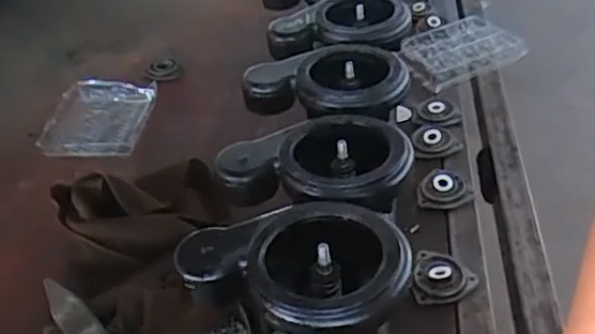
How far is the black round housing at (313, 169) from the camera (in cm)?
55.7
